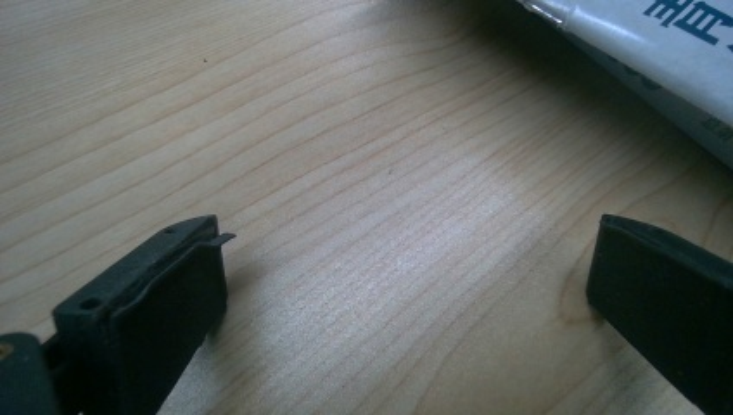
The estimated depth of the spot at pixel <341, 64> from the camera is 0.13 m.
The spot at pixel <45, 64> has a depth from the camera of 0.13 m.
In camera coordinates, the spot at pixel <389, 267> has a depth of 0.10 m.
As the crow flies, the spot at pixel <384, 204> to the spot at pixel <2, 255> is 0.11 m.
